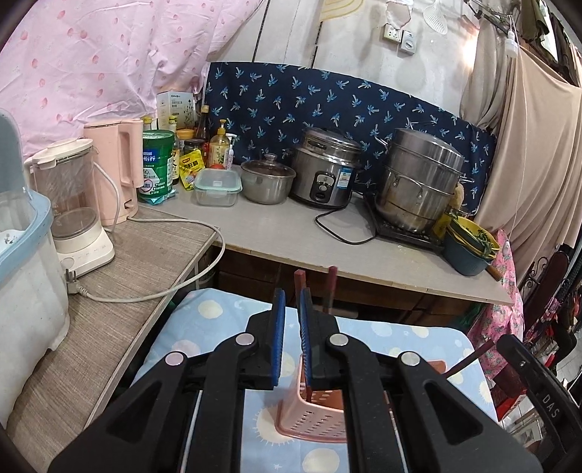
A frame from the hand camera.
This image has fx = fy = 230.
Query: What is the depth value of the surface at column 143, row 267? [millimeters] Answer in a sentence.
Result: From the lens, the surface at column 143, row 267 is about 363 millimeters away.
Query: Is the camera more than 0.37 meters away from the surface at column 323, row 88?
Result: Yes
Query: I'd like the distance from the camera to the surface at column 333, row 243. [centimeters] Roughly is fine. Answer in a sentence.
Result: The depth of the surface at column 333, row 243 is 64 centimeters.
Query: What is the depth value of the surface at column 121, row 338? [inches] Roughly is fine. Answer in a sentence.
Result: The camera sees the surface at column 121, row 338 at a depth of 9 inches.
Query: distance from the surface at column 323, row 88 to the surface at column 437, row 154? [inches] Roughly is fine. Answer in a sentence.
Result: The direct distance between the surface at column 323, row 88 and the surface at column 437, row 154 works out to 22 inches.
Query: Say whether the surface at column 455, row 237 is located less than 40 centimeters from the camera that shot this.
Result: No
